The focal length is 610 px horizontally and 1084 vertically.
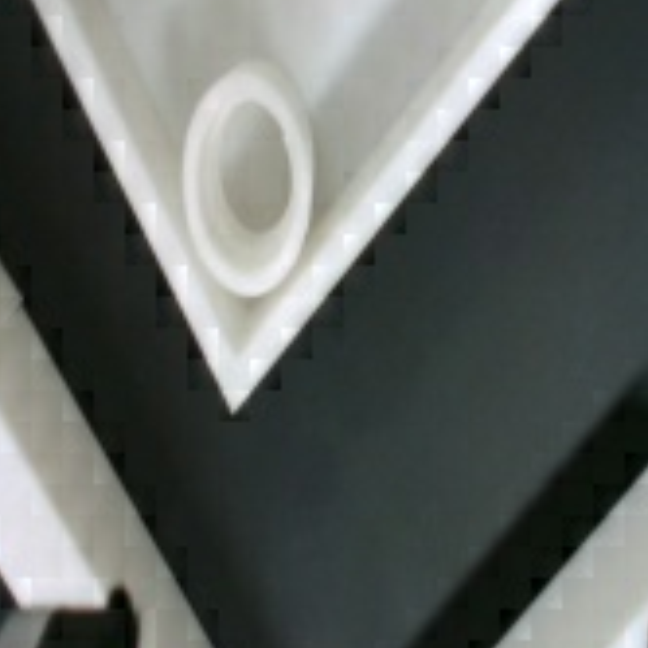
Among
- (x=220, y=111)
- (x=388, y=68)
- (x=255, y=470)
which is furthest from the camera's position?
(x=255, y=470)

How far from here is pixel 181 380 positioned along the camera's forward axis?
198mm

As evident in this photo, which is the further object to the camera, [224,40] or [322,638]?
[322,638]

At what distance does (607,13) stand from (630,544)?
0.304 feet

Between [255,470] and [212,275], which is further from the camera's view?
[255,470]

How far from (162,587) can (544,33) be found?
14.9cm

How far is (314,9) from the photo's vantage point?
0.18 metres

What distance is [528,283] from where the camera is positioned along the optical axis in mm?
192

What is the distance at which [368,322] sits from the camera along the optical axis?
0.639 ft

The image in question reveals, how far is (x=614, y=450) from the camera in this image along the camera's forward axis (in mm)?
201

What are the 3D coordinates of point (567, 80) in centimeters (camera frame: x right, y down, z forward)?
(7.3, -4.1, 18.2)

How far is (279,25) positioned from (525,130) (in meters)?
0.08

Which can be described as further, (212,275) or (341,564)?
(341,564)

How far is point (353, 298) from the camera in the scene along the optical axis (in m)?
0.19

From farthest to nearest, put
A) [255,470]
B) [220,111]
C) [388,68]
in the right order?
[255,470]
[388,68]
[220,111]

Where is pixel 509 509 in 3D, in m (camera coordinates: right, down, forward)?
(0.062, 0.035, 0.205)

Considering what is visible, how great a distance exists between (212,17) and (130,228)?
0.04 meters

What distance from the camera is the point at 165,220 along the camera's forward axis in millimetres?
164

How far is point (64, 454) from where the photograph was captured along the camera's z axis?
181mm

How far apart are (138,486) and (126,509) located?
1.0 centimetres

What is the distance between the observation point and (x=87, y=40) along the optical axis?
15.7cm

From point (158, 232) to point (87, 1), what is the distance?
3.9 cm

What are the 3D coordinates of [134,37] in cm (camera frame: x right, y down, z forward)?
(-5.4, -4.6, 18.0)
